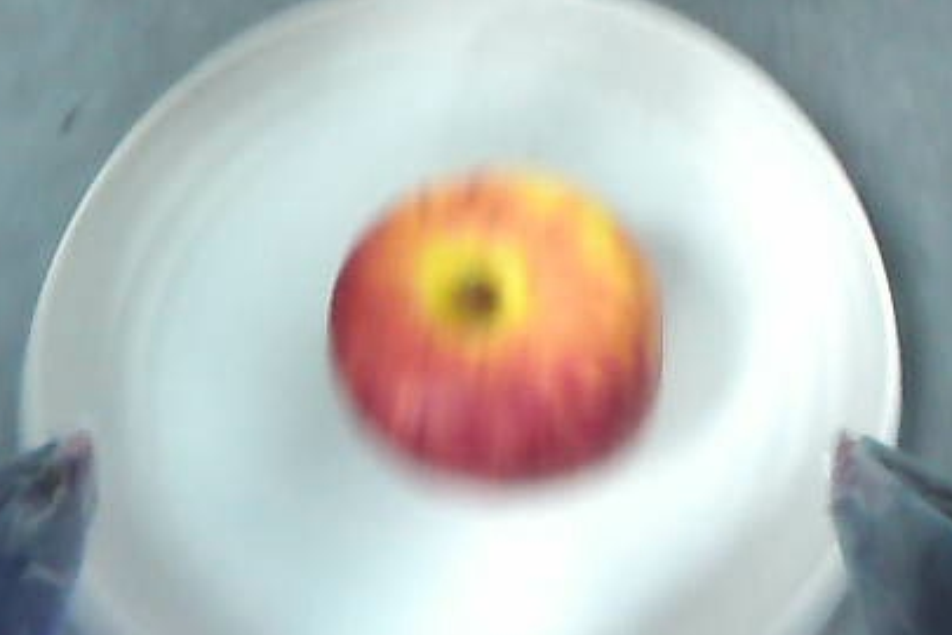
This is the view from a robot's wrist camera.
The straight-line distance between the gripper tips and the apple near (494, 306) is 3 inches.
The distance separating the plate near (318, 610) from the fingertips is 2 inches.
